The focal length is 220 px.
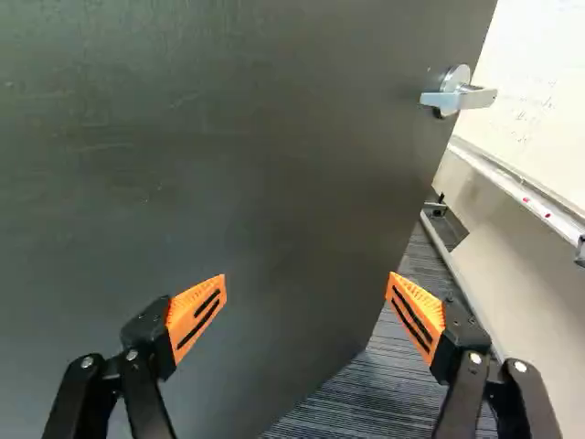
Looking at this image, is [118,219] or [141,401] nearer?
[141,401]

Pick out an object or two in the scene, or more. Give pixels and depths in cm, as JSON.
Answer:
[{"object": "whiteboard ledge", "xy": [522, 187], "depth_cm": 80.0}]

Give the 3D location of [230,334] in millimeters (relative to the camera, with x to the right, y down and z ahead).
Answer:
(-118, 182, 376)

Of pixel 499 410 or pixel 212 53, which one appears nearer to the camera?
pixel 499 410

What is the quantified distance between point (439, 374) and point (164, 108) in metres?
0.27

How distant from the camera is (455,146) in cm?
120.6

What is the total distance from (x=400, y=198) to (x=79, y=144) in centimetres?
51.9

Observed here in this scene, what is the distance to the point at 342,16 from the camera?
22.7 cm

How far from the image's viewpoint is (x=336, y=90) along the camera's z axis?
0.27 metres

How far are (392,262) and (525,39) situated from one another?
1.07 metres

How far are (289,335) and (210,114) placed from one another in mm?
463

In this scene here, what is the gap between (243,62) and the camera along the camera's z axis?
0.642 ft

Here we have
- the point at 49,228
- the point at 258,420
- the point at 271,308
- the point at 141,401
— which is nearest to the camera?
the point at 141,401

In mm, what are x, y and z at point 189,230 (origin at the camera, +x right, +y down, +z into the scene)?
(-123, 2, 244)

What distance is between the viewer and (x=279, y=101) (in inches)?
9.16

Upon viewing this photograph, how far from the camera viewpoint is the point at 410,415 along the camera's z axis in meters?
0.78

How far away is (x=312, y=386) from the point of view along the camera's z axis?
794 mm

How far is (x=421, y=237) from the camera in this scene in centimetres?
159.8
